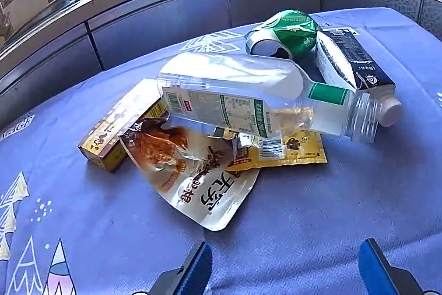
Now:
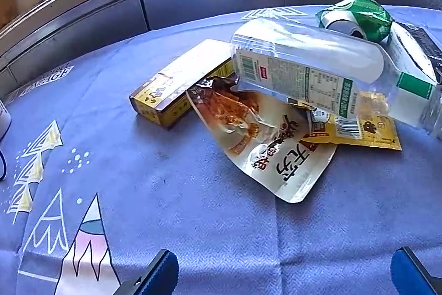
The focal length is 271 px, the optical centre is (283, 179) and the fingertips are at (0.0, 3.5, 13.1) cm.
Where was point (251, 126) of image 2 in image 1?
[179, 161]
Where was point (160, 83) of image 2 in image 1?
[102, 129]
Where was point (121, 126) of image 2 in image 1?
[74, 173]
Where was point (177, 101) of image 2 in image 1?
[116, 146]
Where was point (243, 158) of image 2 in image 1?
[171, 193]
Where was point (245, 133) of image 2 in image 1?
[174, 169]
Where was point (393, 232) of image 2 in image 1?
[320, 247]
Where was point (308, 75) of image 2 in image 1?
[223, 102]
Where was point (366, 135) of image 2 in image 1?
[289, 153]
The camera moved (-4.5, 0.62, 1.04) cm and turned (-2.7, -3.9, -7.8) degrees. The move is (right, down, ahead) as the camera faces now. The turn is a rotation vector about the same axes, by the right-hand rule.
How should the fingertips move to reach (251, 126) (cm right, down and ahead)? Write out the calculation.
Same point in image 1: (179, 161)
Lens distortion: too large to triangulate
Depth by eye ≈ 21.2 cm
Right of the camera ≈ -2.5 cm
Down from the camera ≈ -4.3 cm
From the fingertips = (right, down, depth) − fingertips = (-2.5, -4.3, 21.2) − (0.0, 3.5, 13.1) = (-2.5, -7.8, 8.1) cm
Between the fingers? no
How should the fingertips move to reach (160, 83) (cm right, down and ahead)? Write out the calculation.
Same point in image 1: (102, 129)
Lens distortion: too large to triangulate
Depth by eye ≈ 23.8 cm
Right of the camera ≈ -12.3 cm
Down from the camera ≈ -9.6 cm
From the fingertips = (right, down, depth) − fingertips = (-12.3, -9.6, 23.8) − (0.0, 3.5, 13.1) = (-12.3, -13.1, 10.7) cm
Between the fingers? no
